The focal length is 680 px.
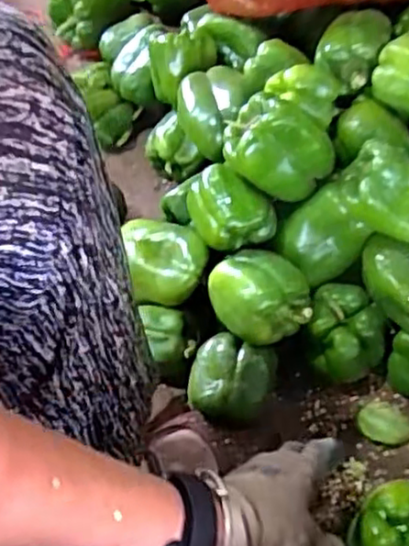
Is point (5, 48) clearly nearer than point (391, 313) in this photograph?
Yes

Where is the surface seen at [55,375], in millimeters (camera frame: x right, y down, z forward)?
(-96, 65, 464)

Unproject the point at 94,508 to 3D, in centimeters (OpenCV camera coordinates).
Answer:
(-5.5, 11.8, 36.7)

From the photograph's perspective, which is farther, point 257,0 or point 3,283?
point 257,0

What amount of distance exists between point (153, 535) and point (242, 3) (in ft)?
1.974

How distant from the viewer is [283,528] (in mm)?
449

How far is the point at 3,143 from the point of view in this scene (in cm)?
34.7

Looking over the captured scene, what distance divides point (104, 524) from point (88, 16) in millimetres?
709

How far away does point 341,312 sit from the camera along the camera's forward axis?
0.661 metres

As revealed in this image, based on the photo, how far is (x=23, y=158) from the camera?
14.09 inches

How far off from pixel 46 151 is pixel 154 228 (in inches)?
13.70

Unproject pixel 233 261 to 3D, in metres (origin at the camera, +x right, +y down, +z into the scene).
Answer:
(0.028, -0.012, 0.644)

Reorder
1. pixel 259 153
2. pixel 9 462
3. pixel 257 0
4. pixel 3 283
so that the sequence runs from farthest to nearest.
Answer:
pixel 257 0, pixel 259 153, pixel 3 283, pixel 9 462

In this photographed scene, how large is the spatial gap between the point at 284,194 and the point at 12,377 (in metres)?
0.315

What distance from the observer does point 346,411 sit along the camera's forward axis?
2.238 feet

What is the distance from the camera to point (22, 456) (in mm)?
338

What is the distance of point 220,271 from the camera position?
0.643 m

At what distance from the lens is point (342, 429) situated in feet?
2.212

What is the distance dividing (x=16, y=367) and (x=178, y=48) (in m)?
0.452

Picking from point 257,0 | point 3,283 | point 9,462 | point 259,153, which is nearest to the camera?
point 9,462

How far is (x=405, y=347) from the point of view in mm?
644

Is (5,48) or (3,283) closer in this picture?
(5,48)

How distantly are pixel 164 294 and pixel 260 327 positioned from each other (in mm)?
103
